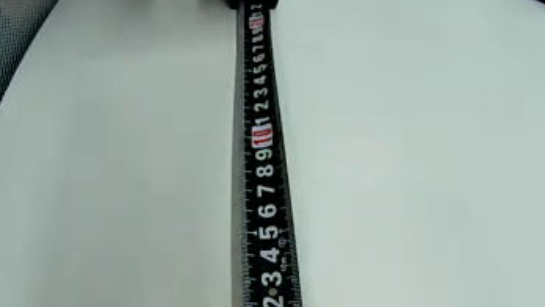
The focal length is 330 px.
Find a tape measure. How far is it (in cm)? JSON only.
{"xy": [271, 288], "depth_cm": 12.3}
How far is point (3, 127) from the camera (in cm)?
17.5
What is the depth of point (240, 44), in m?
0.21
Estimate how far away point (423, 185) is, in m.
0.17
